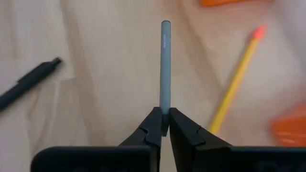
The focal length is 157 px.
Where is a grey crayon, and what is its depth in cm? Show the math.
Pixel: (165, 67)
Endpoints: (164, 135), (166, 20)
Apparent span = sqrt((166 - 164)^2 + (135 - 20)^2) = 115 px
Real span ≈ 8.5 cm
Depth = focal length * real span / apparent span = 157 * 8.5 / 115 = 11.6 cm
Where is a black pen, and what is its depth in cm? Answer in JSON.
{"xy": [29, 86], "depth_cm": 13.8}
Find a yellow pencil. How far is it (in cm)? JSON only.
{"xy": [234, 83], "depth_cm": 16.2}
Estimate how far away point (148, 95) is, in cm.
15.2
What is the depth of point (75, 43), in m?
0.160
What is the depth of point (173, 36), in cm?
17.5
